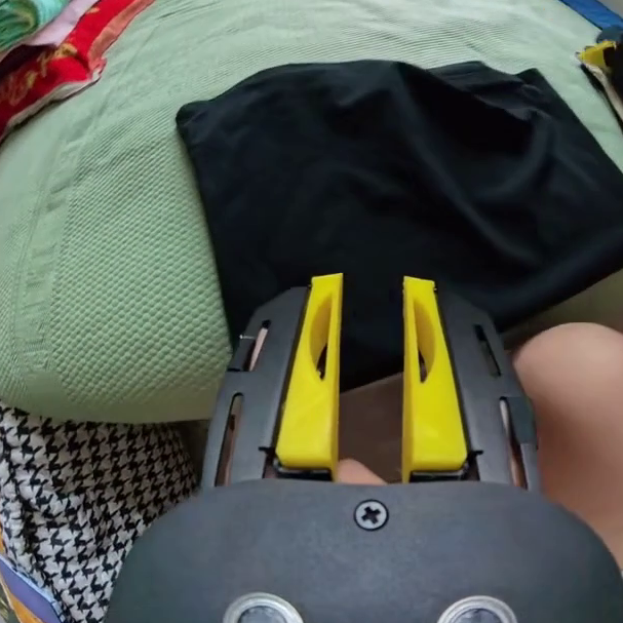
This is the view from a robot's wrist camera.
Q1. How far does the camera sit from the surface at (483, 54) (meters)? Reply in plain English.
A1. Roughly 0.270 m from the viewpoint.

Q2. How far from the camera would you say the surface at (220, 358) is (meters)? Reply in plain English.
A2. Approximately 0.228 m.

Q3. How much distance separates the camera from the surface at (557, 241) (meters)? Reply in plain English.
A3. Estimated at 0.199 m.

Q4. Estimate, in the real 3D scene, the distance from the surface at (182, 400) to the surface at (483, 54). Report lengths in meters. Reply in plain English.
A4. Roughly 0.584 m in a straight line.

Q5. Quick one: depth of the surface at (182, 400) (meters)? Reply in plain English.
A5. 0.244 m from the camera.

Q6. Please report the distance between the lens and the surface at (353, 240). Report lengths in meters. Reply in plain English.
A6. 0.224 m or so.

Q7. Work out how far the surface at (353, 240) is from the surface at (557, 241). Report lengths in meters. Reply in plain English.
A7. Somewhere around 0.197 m.

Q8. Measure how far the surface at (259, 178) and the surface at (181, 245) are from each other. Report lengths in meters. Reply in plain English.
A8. roughly 0.088 m

